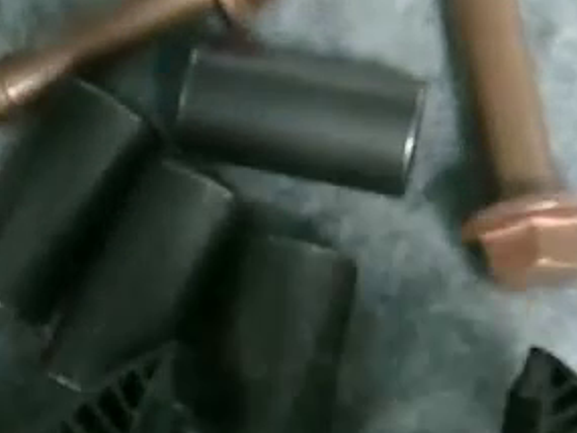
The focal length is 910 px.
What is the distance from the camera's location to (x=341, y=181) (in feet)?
0.428

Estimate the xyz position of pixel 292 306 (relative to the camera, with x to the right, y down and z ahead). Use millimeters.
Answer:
(1, 12, 124)

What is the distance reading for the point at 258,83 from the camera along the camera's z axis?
129mm

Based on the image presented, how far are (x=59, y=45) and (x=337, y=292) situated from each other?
2.29 inches

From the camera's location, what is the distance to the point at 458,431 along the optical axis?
128mm

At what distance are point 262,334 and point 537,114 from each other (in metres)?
0.050

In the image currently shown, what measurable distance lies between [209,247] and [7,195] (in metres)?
0.031

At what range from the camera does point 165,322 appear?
126 mm

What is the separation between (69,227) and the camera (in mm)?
130

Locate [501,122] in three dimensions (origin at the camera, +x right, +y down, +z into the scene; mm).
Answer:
(30, -13, 130)

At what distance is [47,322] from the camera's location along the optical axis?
134mm

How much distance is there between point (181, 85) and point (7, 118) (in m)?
0.032

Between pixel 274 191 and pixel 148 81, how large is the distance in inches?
1.08

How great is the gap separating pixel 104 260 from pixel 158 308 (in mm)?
11

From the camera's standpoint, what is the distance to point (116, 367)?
124mm

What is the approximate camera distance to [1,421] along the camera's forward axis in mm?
136

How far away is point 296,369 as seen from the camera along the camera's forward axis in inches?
4.85

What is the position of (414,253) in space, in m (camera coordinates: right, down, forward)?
(0.018, 0.005, 0.134)
